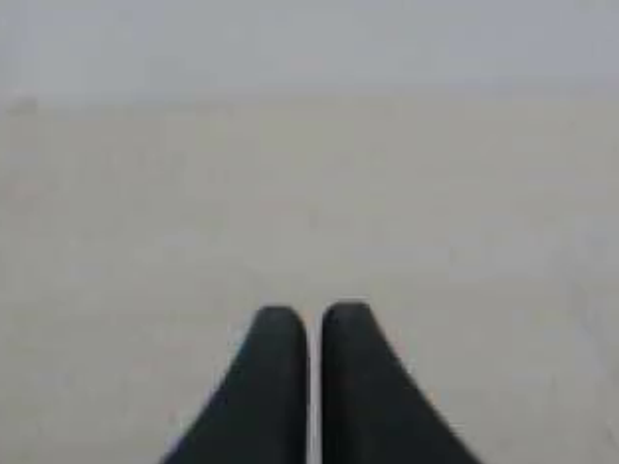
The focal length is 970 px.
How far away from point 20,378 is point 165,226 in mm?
142

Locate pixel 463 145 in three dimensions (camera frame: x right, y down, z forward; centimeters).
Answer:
(10.4, -5.8, 65.2)

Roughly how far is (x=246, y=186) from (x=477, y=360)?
22.0 centimetres

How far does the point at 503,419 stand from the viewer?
0.43m

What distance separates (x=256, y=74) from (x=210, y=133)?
0.180 feet

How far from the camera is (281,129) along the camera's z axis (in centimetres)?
69.9

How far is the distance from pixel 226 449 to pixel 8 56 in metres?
0.65

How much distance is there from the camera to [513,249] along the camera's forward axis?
1.774 feet

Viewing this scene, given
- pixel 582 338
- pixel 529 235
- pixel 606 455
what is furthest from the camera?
pixel 529 235

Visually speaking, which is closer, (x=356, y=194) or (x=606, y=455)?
(x=606, y=455)

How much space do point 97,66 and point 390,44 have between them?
8.21 inches

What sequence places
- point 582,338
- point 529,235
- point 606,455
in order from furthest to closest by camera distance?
point 529,235 → point 582,338 → point 606,455

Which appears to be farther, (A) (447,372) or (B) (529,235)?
(B) (529,235)

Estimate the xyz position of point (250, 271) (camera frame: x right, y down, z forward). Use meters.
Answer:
(-0.033, 0.021, 0.542)

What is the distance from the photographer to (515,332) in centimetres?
47.9

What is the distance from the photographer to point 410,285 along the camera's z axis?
51.9 cm

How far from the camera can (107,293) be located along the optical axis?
534mm

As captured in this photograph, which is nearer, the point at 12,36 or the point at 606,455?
the point at 606,455

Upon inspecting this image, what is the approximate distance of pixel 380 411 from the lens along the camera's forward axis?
0.300 feet

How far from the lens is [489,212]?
57.5cm

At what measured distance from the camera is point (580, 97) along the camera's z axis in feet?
2.27

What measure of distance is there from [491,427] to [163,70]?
37.4 centimetres

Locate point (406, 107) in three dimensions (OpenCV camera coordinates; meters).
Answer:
(0.070, -0.089, 0.694)
